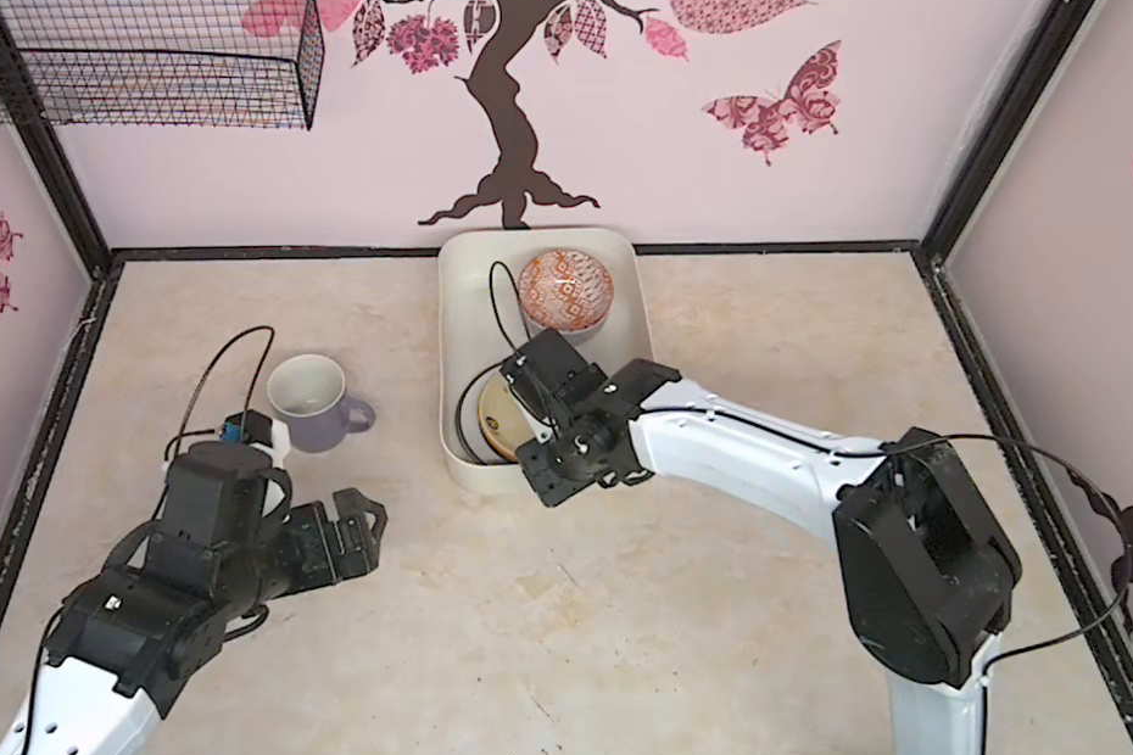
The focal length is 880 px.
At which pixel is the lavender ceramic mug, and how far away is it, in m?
(310, 396), 1.051 m
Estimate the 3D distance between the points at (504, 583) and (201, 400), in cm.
46.5
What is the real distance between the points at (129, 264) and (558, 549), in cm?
71.6
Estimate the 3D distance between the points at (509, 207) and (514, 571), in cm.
51.9
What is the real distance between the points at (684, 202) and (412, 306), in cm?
40.9
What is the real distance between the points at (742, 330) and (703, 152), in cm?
24.2
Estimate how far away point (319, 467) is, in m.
1.024
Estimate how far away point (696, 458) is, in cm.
62.4
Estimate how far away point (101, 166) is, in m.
1.319
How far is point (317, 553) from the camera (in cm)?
67.6
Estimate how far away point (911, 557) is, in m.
0.505
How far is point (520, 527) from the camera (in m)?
0.976
